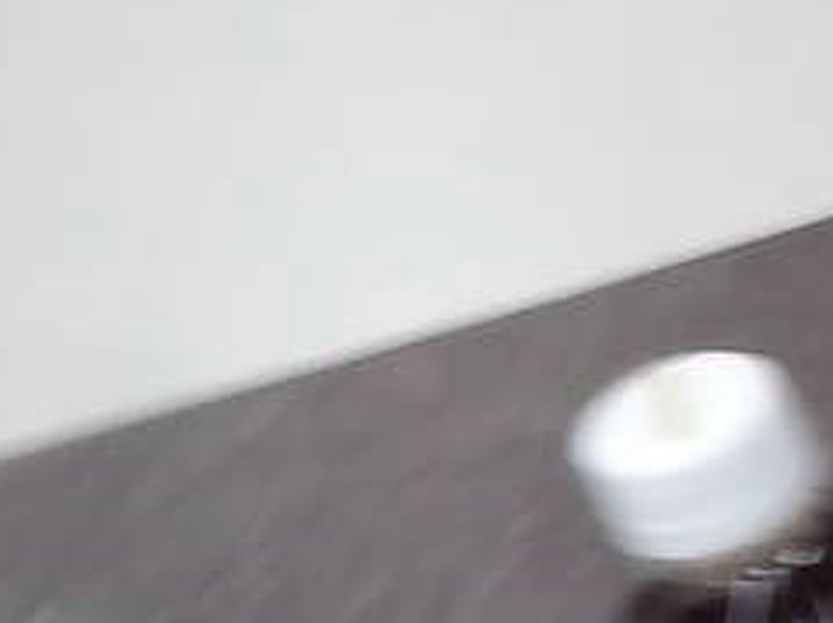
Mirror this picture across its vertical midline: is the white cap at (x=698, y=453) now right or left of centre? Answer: left
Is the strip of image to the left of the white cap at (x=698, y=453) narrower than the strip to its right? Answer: no
